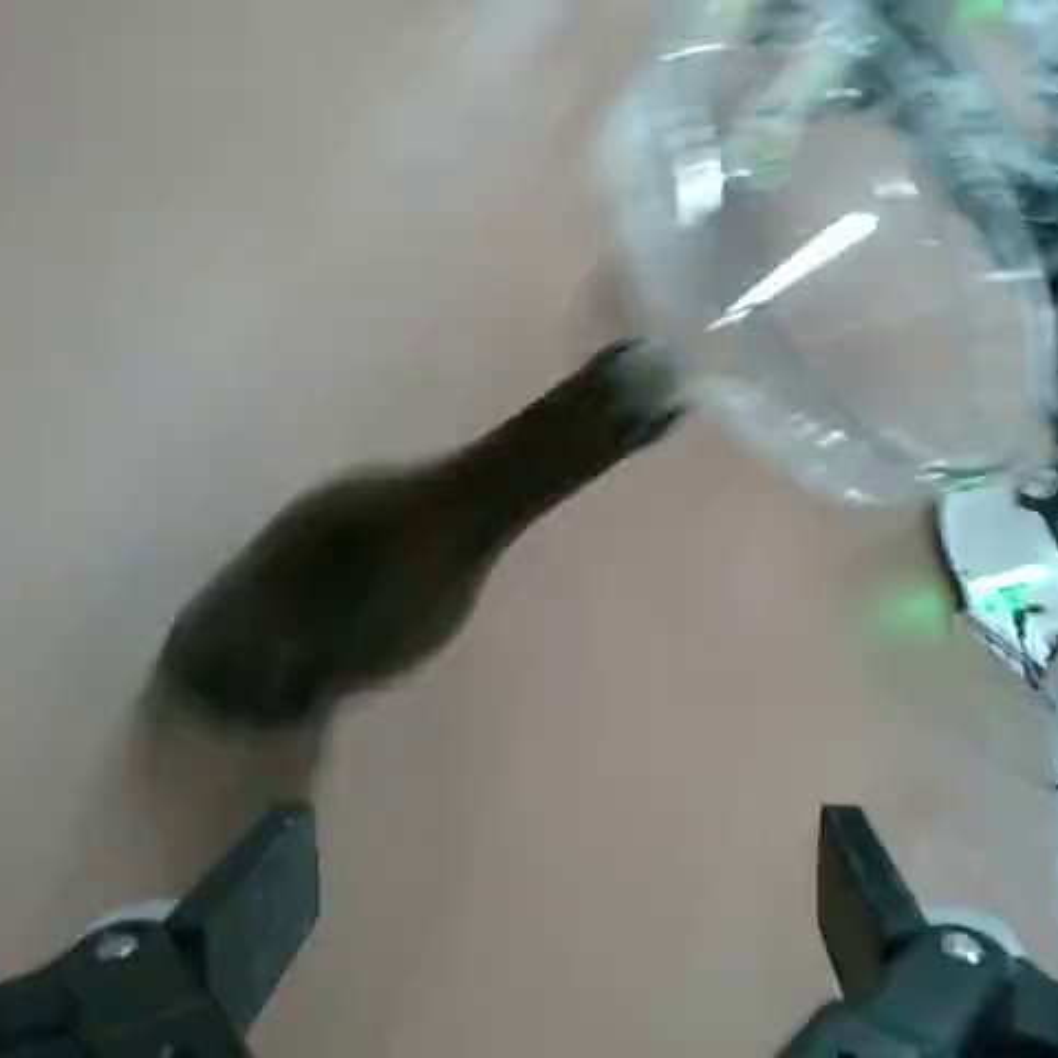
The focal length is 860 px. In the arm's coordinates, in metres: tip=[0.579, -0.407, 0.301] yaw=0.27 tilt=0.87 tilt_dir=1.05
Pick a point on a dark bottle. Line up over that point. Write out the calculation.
Dark bottle: at (358, 583)
Where the gripper would land: (157, 888)
Gap right in the picture ~ 0.010 m
Gap up in the picture ~ 0.097 m
Picture right, in the arm's axes = (cos(yaw), sin(yaw)) = (cos(0.27), sin(0.27)) = (0.964, 0.267)
Picture up, in the arm's axes = (-sin(yaw), cos(yaw)) = (-0.267, 0.964)
Move = gap right * picture right + gap up * picture up = 0.010 * (0.964, 0.267) + 0.097 * (-0.267, 0.964) = (-0.016, 0.096) m
New position = tip + move = (0.579, -0.407) + (-0.016, 0.096) = (0.563, -0.311) m
Length of the move = sqrt((-0.016)**2 + 0.096**2) = 0.097 m
Lined up before the move (within 0.02 m)? 0.097 >= 0.02, so no
